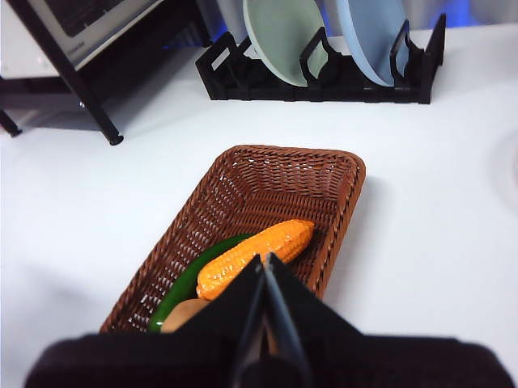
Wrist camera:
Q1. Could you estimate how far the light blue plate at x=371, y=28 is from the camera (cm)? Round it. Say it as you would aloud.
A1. Fifty-four centimetres.

